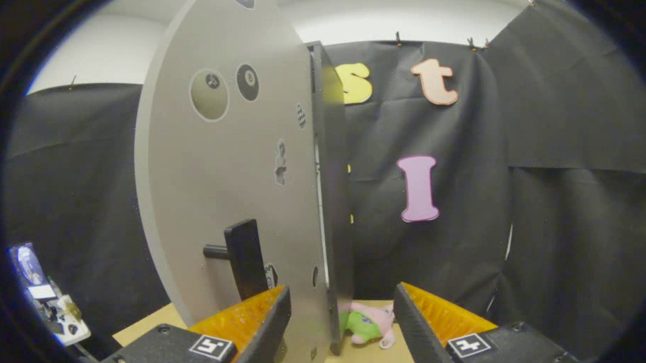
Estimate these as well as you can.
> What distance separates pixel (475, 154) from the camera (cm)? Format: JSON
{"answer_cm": 77.4}
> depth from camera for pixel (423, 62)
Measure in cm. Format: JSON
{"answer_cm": 82.5}
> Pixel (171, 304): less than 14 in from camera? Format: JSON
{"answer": false}
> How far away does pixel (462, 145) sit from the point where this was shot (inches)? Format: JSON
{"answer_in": 31.2}
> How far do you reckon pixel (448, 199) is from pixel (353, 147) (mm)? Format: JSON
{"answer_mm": 463}
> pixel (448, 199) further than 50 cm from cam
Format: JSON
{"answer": true}
